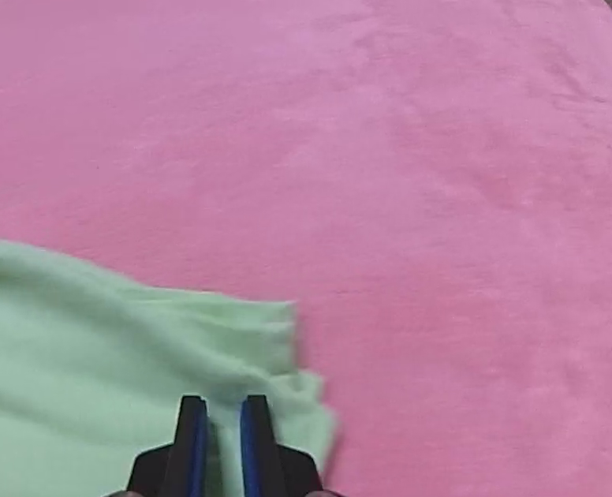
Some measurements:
What depth does the camera see the surface at (1,345) at? 12.5 centimeters.
depth of the surface at (315,90) 20.6 centimeters.
Of the surface at (117,218) and the surface at (97,456), is the latter farther from the camera? Yes or no? No.
Report the depth value at the surface at (112,262). 15.2 centimeters.
Find the distance between the surface at (360,284) and the surface at (1,345). 11.3 centimeters.
